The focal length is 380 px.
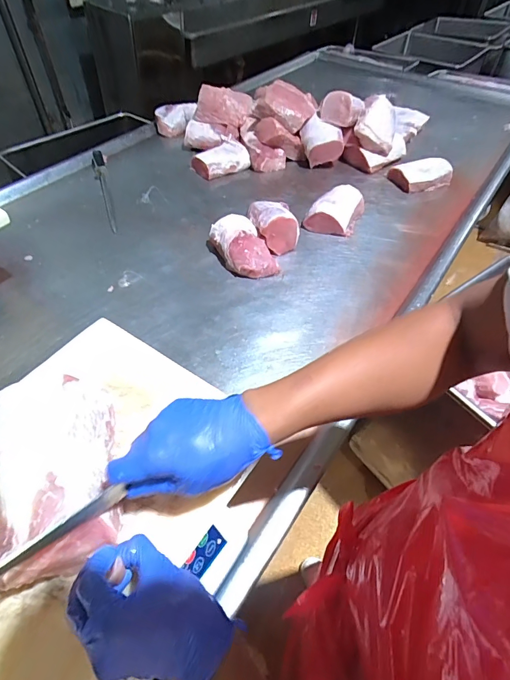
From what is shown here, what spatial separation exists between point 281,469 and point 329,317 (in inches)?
14.07

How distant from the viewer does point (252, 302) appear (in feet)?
2.784

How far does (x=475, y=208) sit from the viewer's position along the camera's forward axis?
1.088m

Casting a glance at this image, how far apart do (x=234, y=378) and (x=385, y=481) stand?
74.3 cm

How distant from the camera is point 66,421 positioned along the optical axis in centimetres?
39.9

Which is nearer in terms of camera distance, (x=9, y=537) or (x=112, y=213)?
(x=9, y=537)

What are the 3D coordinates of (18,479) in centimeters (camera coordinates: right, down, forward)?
(-22.2, 13.1, 36.2)

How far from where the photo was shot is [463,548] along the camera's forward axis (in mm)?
206

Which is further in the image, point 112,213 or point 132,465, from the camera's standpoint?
point 112,213

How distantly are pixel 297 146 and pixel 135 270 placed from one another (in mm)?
695

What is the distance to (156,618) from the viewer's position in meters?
0.286

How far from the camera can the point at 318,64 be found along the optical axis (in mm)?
2117

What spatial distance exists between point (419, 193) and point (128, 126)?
156.6cm

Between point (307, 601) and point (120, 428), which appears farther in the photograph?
point (120, 428)

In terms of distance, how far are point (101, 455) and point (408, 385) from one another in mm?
316

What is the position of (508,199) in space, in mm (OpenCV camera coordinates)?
(1465, -809, 2218)

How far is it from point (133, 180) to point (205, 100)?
0.430 metres

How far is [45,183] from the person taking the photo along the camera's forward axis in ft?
3.923

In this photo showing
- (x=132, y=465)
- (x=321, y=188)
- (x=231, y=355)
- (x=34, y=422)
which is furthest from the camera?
(x=321, y=188)

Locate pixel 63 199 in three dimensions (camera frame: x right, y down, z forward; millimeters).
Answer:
(-563, -413, 1129)

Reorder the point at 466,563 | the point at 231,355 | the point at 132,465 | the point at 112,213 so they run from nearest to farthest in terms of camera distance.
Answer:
1. the point at 466,563
2. the point at 132,465
3. the point at 231,355
4. the point at 112,213

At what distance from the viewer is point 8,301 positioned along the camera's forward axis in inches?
33.59

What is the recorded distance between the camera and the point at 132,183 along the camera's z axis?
3.909ft
